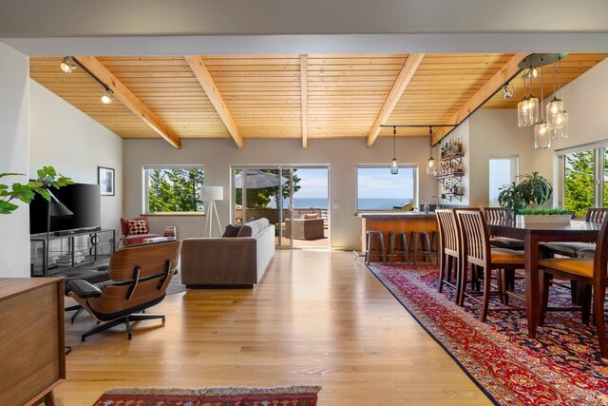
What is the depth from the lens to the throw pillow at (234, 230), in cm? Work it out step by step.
Edges: (222, 237), (243, 224)
Real size across the view ≈ 35.3 cm
Apparent size = √((243 − 222)² + (237 − 224)²) = 25 px
Focal length ≈ 310 px
Distance from the camera = focal length × real size ÷ apparent size = 310 × 35.3 ÷ 25 = 437.7 cm
